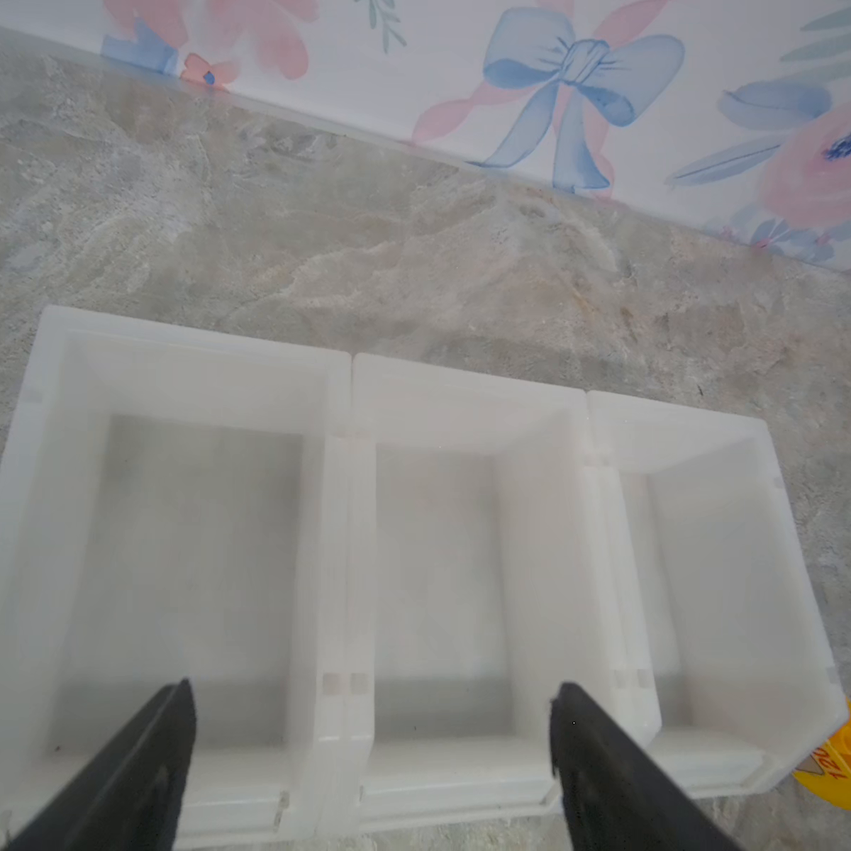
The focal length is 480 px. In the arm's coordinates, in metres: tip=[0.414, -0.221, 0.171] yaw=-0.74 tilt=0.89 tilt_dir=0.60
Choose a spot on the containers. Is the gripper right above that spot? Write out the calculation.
Containers: pixel (186, 339)
Going straight down, the gripper lands at: (302, 683)
Error right in the picture ≈ -0.053 m
Error up in the picture ≈ 0.119 m
Picture right, in the arm's axes = (cos(yaw), sin(yaw)) = (cos(-0.74), sin(-0.74)) = (0.738, -0.674)
Picture up, in the arm's axes = (-sin(yaw), cos(yaw)) = (0.674, 0.738)
Move = error right * picture right + error up * picture up = -0.053 * (0.738, -0.674) + 0.119 * (0.674, 0.738) = (0.041, 0.124) m
Target = tip + move = (0.414, -0.221) + (0.041, 0.124) = (0.455, -0.097) m
Length of the move = sqrt(0.041^2 + 0.124^2) = 0.131 m
Lined up (within 0.02 m)? 0.131 >= 0.02, so no
